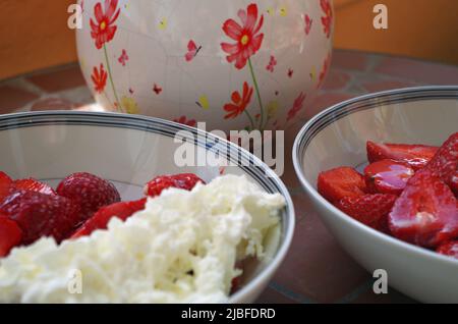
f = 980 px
**Question:** Please report the distance between the lens and the whole strawberry at column 88, row 193.
a. 0.702 m
b. 0.419 m
c. 0.150 m
d. 0.250 m
**Answer:** b

**Question:** For this image, determine the depth of the red strawberry at column 108, row 214.
a. 0.107 m
b. 0.199 m
c. 0.057 m
d. 0.371 m
**Answer:** d

**Question:** Which one is more distant from the lens: the spot at pixel column 52, row 147 or the spot at pixel column 140, row 274?
a. the spot at pixel column 52, row 147
b. the spot at pixel column 140, row 274
**Answer:** a

**Question:** does the camera sit more than 0.84 m from the spot at pixel column 155, row 6
a. Yes
b. No
**Answer:** b

**Question:** How far does the camera sit from the spot at pixel column 317, row 132?
a. 0.452 m
b. 0.892 m
**Answer:** a

